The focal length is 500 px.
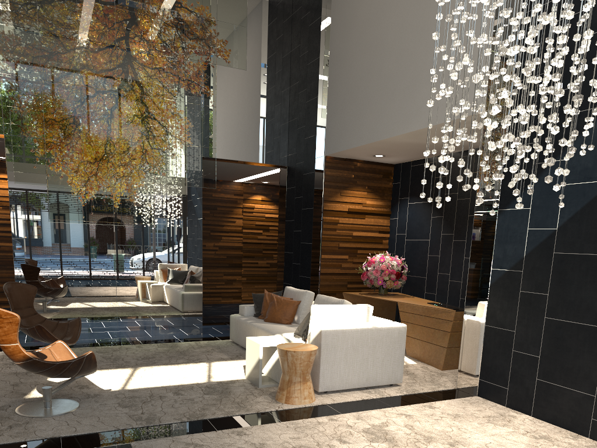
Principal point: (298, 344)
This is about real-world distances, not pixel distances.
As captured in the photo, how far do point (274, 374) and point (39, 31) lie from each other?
5175mm

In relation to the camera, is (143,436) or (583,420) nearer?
(143,436)

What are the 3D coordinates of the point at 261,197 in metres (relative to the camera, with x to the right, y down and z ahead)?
(-0.87, -3.46, 11.82)

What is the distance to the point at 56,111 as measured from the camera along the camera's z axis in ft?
21.1

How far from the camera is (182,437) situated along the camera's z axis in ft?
12.5

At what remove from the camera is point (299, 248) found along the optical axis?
8617 millimetres

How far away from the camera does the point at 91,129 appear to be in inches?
261

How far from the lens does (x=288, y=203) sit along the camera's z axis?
8.91 m

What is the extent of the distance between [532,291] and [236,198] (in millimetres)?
8380

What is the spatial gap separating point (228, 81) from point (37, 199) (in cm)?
353

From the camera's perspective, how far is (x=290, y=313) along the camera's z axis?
6.59 m

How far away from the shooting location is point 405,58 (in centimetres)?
589

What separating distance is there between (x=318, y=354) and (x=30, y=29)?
17.7ft

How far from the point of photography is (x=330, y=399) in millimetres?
4848

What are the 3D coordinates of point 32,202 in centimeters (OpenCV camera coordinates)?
(-386, -206, 730)

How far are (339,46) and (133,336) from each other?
5.16 m

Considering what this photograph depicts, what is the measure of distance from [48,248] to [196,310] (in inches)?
95.8

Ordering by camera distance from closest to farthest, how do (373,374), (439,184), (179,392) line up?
(439,184), (179,392), (373,374)

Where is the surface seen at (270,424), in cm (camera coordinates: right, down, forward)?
(-23, 66, 412)

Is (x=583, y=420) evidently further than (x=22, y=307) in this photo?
No

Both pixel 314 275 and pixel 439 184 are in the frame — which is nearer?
pixel 439 184

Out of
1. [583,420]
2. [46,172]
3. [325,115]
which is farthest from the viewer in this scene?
[325,115]

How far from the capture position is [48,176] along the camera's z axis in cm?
652
